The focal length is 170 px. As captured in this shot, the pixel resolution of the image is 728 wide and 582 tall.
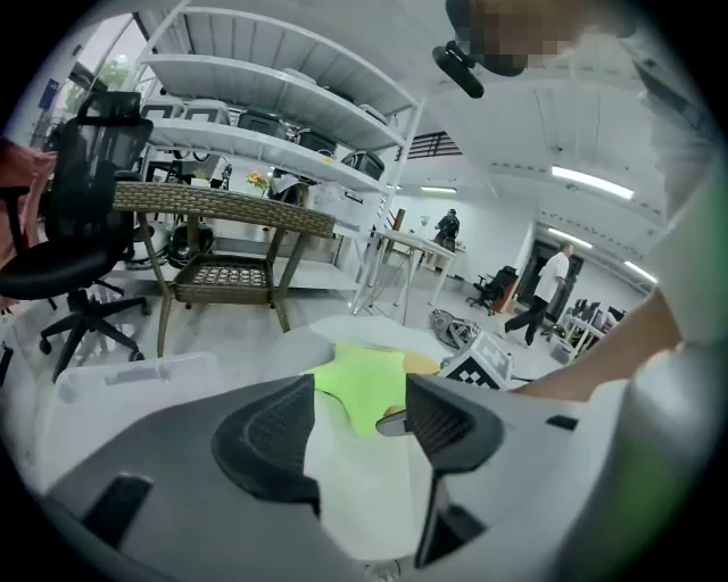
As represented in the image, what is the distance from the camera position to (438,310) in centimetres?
191.7

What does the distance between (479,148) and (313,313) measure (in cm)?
401.6

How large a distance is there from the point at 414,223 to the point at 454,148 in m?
2.619

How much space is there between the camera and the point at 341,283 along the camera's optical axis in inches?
59.78

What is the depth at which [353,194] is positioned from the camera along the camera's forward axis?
1247mm

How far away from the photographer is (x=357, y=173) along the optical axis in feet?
3.476

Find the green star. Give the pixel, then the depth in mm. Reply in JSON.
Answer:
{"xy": [362, 383], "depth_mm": 421}

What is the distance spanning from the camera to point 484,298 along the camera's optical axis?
3.253m

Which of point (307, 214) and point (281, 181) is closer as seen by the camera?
point (307, 214)

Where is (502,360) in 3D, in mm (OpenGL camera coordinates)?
(177, -89, -173)

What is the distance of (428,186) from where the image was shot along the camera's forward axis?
15.329 ft

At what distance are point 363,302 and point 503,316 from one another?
3.692 m

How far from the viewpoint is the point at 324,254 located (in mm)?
1920

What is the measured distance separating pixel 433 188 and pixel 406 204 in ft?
4.612

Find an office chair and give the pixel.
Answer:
[75, 215]

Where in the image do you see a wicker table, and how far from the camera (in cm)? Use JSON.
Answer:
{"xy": [222, 234], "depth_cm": 127.2}

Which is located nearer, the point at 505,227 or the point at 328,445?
the point at 328,445

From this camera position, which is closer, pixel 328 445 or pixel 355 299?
pixel 328 445

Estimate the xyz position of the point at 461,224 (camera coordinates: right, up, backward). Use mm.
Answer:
(2805, 1894, -4315)

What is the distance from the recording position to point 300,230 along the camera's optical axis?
17.57 inches
